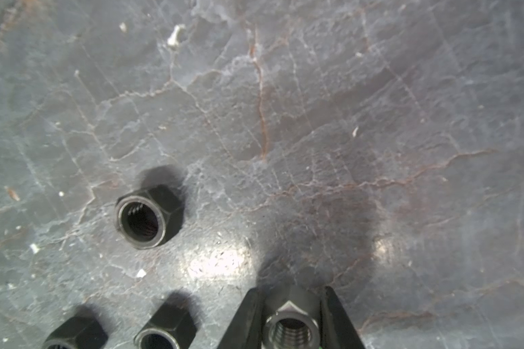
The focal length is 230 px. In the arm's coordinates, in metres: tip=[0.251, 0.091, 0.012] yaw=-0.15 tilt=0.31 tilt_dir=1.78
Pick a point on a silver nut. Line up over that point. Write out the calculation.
Silver nut: at (291, 331)
Spot straight below the gripper: (289, 304)
Error right in the picture ≈ 0.001 m
Error up in the picture ≈ -0.010 m
Picture right, in the arm's axes = (cos(yaw), sin(yaw)) = (cos(-0.15), sin(-0.15)) = (0.989, -0.149)
Picture up, in the arm's axes = (-sin(yaw), cos(yaw)) = (0.149, 0.989)
Move = error right × picture right + error up × picture up = 0.001 × (0.989, -0.149) + (-0.010) × (0.149, 0.989) = (-0.001, -0.010) m
New position = tip + move = (0.251, 0.091) + (-0.001, -0.010) = (0.250, 0.081) m
Distance to move = √((-0.001)² + (-0.010)²) = 0.010 m
Lined up before the move (within 0.02 m)? 0.010 < 0.02, so yes
